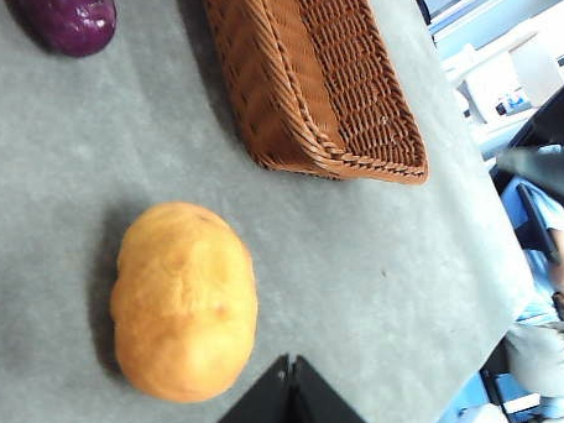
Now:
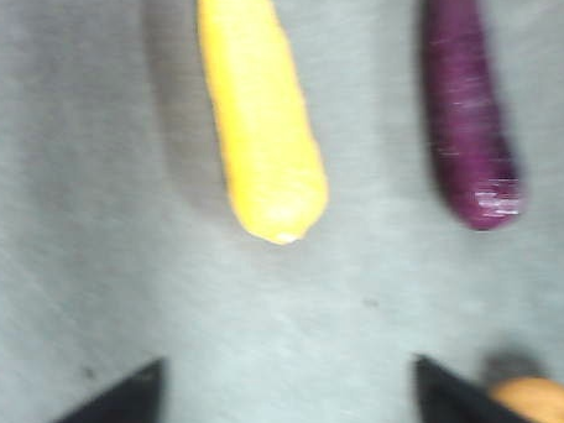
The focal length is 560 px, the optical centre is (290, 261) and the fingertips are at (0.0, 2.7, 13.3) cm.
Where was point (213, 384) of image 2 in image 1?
out of view
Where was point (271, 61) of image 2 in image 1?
out of view
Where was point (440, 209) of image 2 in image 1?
[23, 38]
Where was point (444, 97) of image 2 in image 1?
out of view
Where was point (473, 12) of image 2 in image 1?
out of view
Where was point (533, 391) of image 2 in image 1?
[178, 209]
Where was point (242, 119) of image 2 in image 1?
out of view
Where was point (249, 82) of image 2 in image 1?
out of view
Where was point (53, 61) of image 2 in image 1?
out of view
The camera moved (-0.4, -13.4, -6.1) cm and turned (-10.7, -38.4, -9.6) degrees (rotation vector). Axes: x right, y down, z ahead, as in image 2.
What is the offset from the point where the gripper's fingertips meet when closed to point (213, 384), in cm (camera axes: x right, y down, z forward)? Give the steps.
Match in image 1: out of view, so can't triangulate
Depth by eye ~ 28.0 cm
Right of the camera = (x - centre x) * depth / focal length = (213 - 290) * 28.0 / 560 = -3.9 cm
Down from the camera = (y - centre y) * depth / focal length = (384 - 261) * 28.0 / 560 = 6.2 cm
Offset = (right, down, depth) - fingertips = (-3.9, 6.2, 28.0) - (0.0, 2.7, 13.3) = (-3.9, 3.5, 14.7) cm
Is that point where the fingertips would close? no
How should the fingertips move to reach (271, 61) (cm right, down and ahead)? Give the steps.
Match in image 1: out of view, so can't triangulate
Depth by eye ~ 27.0 cm
Right of the camera = (x - centre x) * depth / focal length = (271 - 290) * 27.0 / 560 = -0.9 cm
Down from the camera = (y - centre y) * depth / focal length = (61 - 261) * 27.0 / 560 = -9.6 cm
Offset = (right, down, depth) - fingertips = (-0.9, -9.6, 27.0) - (0.0, 2.7, 13.3) = (-0.9, -12.3, 13.7) cm
Is that point where the fingertips would close? no
